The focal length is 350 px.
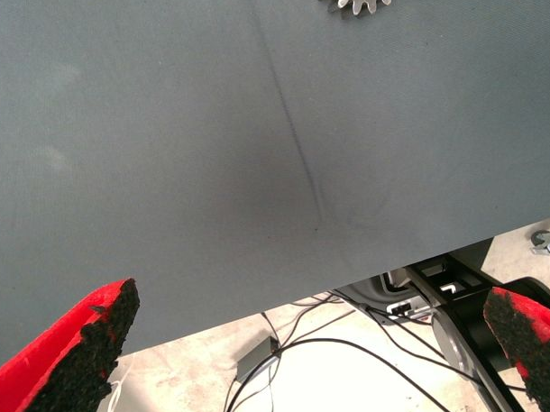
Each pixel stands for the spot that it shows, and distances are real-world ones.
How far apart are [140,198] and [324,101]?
0.161 m

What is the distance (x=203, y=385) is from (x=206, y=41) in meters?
1.781

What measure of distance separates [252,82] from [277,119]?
0.103ft

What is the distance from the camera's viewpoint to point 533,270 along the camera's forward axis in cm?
149.4

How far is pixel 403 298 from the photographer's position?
1048 mm

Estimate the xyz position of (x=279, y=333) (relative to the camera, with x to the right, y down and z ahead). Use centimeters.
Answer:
(2.3, 57.9, 159.0)

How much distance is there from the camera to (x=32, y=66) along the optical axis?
9.33 inches

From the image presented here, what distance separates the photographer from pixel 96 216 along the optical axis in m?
0.283

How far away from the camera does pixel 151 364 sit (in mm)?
1615

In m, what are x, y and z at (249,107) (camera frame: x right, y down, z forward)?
(-0.019, -0.072, 0.259)

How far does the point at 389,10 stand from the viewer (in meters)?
0.241

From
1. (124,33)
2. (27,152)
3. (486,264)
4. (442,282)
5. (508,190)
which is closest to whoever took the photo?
(124,33)

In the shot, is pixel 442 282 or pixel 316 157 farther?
pixel 442 282

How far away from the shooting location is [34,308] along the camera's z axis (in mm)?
313

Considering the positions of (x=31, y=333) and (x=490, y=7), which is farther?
(x=31, y=333)

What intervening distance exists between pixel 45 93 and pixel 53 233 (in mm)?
111

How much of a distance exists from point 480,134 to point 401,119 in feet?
0.229

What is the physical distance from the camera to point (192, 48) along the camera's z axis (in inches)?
9.44

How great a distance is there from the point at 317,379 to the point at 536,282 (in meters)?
1.391

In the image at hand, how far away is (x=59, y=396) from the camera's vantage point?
0.065 meters

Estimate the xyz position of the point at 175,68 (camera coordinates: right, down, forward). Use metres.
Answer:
(-0.069, -0.094, 0.244)

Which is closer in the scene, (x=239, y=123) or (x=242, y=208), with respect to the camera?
(x=239, y=123)

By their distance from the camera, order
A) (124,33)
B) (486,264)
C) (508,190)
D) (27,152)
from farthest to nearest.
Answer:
(486,264), (508,190), (27,152), (124,33)
